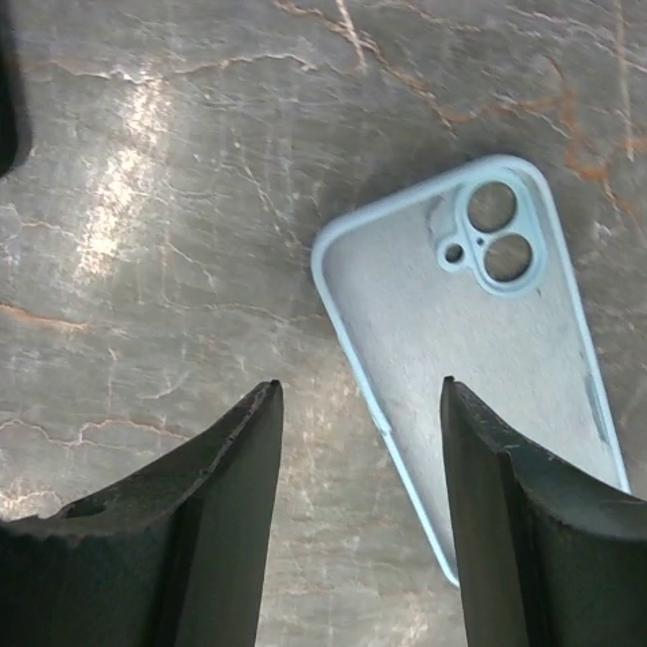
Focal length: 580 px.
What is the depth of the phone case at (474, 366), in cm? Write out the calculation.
Physical span ≈ 8.0 cm
Edges: (371, 411), (584, 320)
Span in the image = sqrt((584 - 371)^2 + (411 - 320)^2) = 232 px
Distance from the camera = focal length * physical span / span in the image = 580 * 8.0 / 232 = 20.0 cm
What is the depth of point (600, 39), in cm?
17.2
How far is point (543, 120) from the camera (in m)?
0.178
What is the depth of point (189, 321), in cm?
18.5
